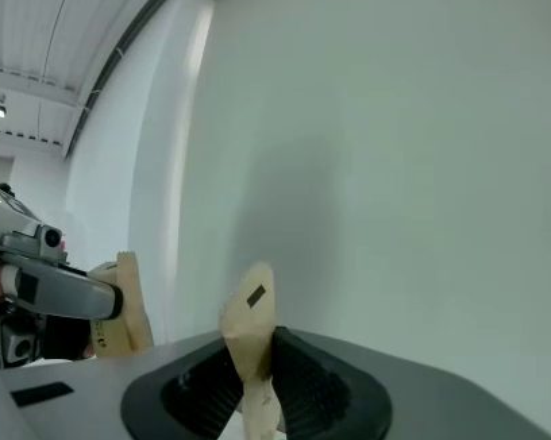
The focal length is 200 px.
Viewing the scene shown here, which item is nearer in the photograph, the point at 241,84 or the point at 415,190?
the point at 415,190

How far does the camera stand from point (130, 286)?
0.120 m

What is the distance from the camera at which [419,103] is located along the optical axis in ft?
1.024

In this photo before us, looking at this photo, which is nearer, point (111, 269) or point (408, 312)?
point (111, 269)

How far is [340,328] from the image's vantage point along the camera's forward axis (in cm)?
34.0

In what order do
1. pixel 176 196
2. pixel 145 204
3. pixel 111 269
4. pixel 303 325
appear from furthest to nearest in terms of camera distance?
pixel 176 196, pixel 145 204, pixel 303 325, pixel 111 269

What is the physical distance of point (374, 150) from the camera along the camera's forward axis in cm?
35.0

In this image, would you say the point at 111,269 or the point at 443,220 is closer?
the point at 111,269

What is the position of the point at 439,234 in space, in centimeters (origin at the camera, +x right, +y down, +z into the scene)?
(26.5, 2.1, 28.3)

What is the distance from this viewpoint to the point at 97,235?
2.328 ft

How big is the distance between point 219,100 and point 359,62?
0.433 meters

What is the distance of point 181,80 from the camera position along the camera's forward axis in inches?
26.46

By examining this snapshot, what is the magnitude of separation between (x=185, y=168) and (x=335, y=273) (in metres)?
0.570

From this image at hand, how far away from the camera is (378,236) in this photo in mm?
332

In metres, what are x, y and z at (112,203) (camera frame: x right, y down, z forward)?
(-0.585, -0.066, 0.611)

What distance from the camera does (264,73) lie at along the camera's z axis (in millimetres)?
515

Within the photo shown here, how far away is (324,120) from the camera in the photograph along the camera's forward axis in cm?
40.7

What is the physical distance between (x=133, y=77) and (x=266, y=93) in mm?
805

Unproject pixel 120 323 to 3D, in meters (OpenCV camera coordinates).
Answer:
(-0.105, 0.071, 0.108)

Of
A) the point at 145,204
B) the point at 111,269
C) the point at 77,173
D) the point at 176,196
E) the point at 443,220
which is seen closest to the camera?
the point at 111,269

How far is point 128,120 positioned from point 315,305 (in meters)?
0.880

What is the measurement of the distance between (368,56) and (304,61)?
160mm

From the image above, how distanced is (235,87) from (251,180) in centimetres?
33.6
